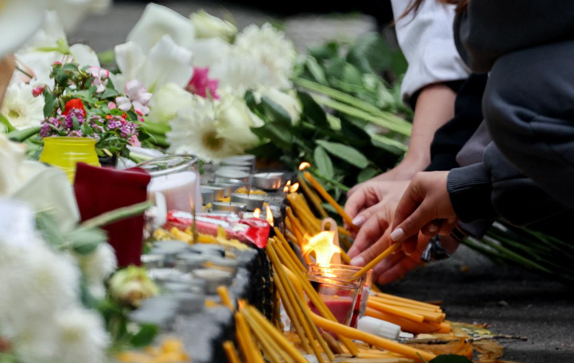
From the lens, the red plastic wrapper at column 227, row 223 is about 156 cm away.
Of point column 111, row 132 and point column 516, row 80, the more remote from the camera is point column 111, row 132.
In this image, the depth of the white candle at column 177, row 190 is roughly 161 cm.
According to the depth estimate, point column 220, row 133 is 223 cm from the camera.
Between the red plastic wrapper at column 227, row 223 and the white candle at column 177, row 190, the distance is 10 cm.
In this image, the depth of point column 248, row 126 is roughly 228 cm.
